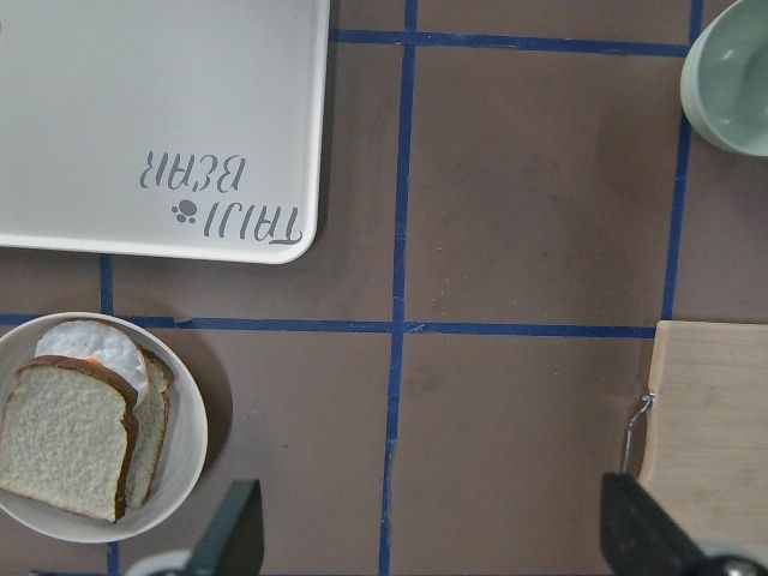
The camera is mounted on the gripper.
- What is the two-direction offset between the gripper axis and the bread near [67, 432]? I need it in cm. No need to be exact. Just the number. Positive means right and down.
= [-27, 8]
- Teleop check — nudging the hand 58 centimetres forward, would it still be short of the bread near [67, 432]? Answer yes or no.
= No
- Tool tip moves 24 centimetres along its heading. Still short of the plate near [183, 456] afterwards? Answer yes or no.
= Yes
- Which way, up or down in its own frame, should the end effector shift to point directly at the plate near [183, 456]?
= down
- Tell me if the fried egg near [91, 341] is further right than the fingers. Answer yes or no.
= No
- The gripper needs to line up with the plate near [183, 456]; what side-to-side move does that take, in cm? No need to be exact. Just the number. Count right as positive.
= -19
